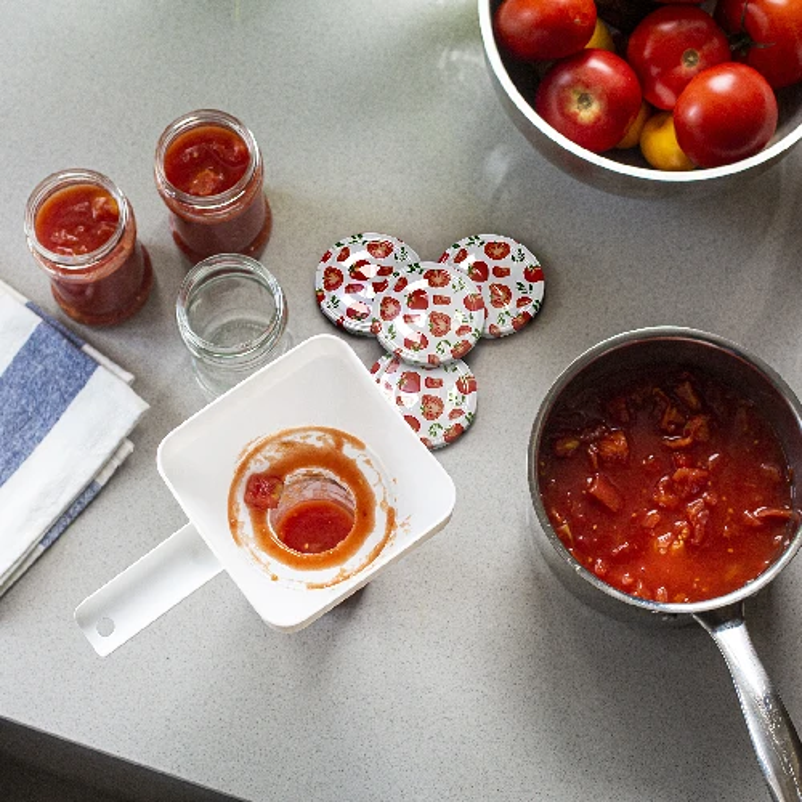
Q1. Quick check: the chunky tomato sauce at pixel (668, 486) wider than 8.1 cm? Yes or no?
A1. yes

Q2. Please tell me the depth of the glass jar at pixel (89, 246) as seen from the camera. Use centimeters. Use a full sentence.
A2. Measured from the camera, the glass jar at pixel (89, 246) is 110.2 cm away.

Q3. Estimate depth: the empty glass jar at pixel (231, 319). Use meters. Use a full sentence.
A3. The depth of the empty glass jar at pixel (231, 319) is 1.143 m.

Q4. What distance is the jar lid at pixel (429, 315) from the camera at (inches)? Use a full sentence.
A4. The estimated depth of the jar lid at pixel (429, 315) from the camera is 44.3 in.

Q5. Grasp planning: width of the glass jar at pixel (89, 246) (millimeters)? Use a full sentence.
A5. The span of the glass jar at pixel (89, 246) from edge to edge is 62 mm.

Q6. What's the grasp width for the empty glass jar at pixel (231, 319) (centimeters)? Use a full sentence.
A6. A grasp on the empty glass jar at pixel (231, 319) requires a jaw opening of about 6.7 cm.

